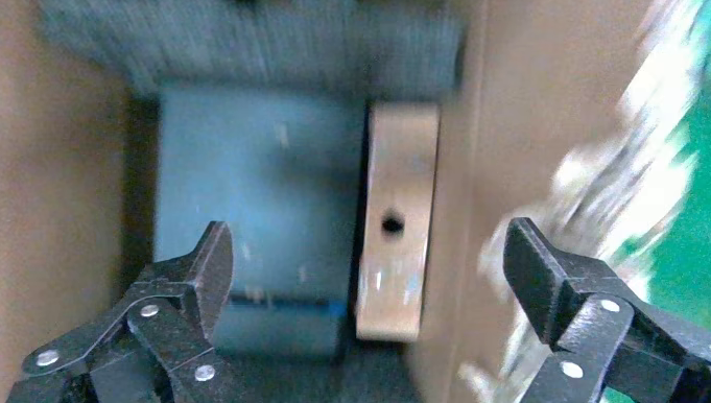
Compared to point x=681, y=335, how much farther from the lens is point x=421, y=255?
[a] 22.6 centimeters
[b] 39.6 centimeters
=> [a]
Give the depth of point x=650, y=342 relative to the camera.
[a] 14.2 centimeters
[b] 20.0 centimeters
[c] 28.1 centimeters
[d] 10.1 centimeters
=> [d]
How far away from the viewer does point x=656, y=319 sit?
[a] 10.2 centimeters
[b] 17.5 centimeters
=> [a]
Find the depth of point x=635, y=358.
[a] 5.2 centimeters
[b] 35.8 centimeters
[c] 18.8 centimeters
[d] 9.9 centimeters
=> [d]
